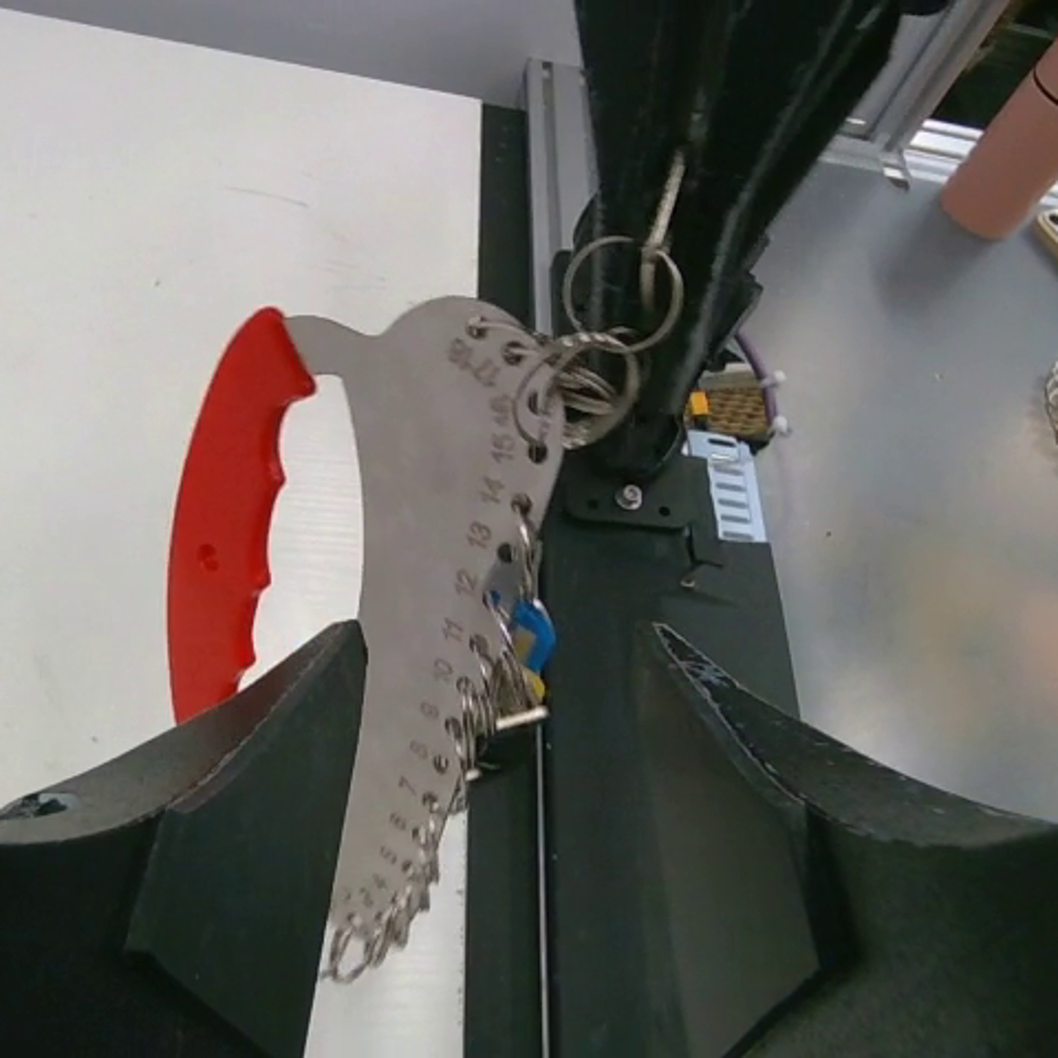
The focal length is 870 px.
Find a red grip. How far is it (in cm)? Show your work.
Location: (232, 474)
Endpoints: (177, 504), (267, 525)
Size in the image = √((267 − 177)² + (525 − 504)²) = 92 px
Real size ≈ 2.2 cm
Distance from the camera = focal length × real size ÷ size in the image = 870 × 2.2 ÷ 92 = 20.8 cm
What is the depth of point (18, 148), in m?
0.50
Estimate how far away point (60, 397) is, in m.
0.43
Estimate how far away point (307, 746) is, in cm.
10.7
